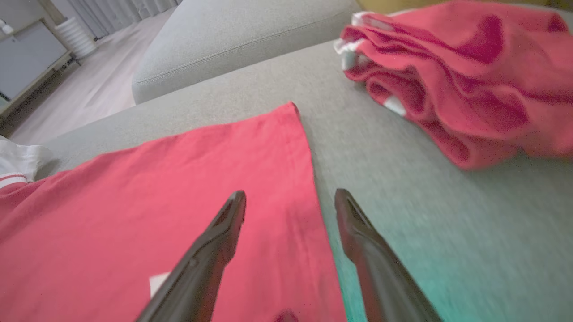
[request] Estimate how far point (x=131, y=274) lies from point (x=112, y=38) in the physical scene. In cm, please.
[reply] Around 382.1cm, point to point.
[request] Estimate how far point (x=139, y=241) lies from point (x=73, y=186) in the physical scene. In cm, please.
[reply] Around 10.3cm, point to point.
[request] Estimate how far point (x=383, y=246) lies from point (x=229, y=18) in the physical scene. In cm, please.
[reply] Around 57.4cm, point to point.
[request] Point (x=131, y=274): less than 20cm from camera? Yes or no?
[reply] yes
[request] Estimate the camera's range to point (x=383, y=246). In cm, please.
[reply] It's about 7.4cm away.
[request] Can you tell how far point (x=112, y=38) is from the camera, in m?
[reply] 2.701m from the camera.
